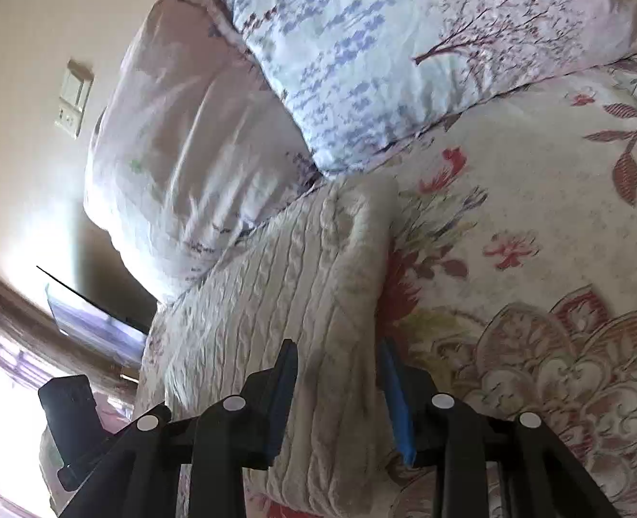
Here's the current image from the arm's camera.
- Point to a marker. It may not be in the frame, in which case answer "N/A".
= N/A
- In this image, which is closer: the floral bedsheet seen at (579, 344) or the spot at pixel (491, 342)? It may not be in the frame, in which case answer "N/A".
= floral bedsheet seen at (579, 344)
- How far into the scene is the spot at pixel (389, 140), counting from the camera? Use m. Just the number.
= 0.241
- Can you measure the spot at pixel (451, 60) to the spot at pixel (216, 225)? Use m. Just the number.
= 0.338
